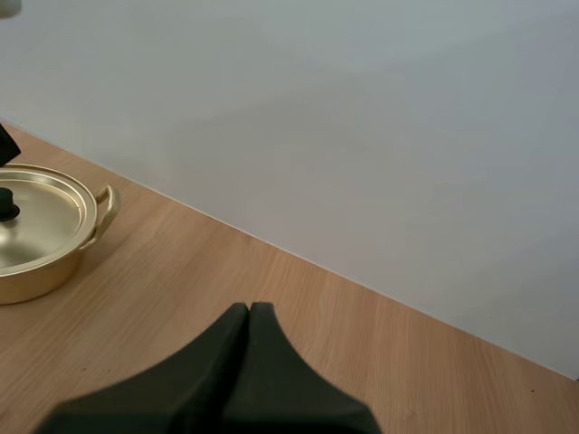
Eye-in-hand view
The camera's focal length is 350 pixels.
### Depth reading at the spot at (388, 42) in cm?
34.3 cm

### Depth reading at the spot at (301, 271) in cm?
51.8 cm

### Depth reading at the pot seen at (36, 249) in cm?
33.6 cm

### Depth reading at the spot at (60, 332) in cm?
35.1 cm

